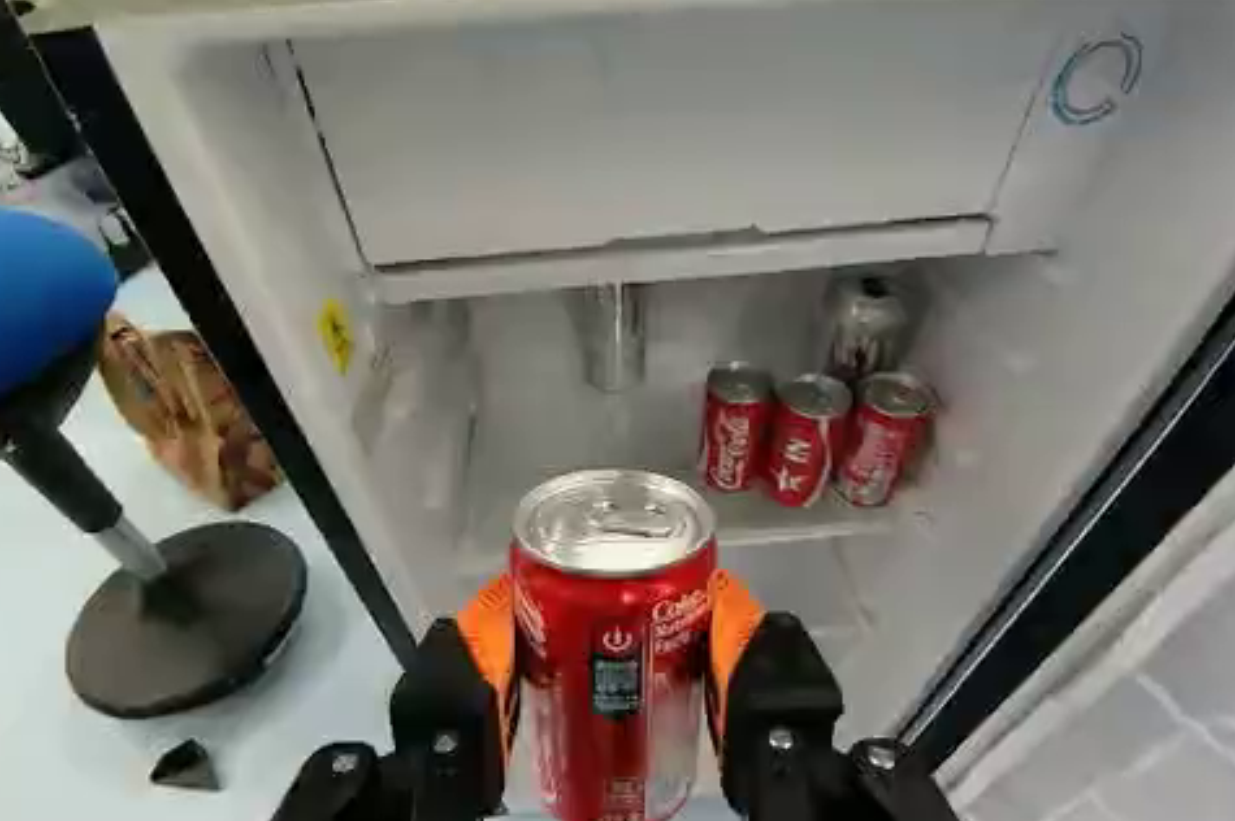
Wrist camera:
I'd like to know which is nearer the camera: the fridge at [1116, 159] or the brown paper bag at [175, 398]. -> The fridge
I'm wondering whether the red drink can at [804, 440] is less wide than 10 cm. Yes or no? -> Yes
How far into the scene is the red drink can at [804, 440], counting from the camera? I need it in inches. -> Around 18.7 in
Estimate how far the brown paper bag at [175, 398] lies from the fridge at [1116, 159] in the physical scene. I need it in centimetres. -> Around 119.0 cm
